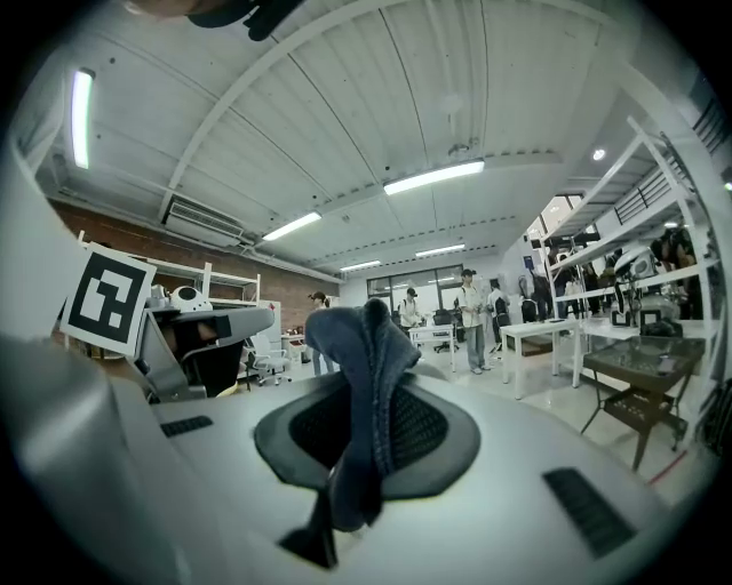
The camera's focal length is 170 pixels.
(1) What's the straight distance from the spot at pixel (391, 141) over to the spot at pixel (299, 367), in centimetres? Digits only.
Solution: 454.4
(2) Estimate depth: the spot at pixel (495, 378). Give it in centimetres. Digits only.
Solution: 200.0
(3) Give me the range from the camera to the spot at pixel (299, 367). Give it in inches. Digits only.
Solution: 145.2
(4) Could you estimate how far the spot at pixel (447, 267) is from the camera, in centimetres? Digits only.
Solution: 536.1
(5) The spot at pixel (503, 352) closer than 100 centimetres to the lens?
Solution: no
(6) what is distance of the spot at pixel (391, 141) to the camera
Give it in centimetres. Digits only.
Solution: 157.5
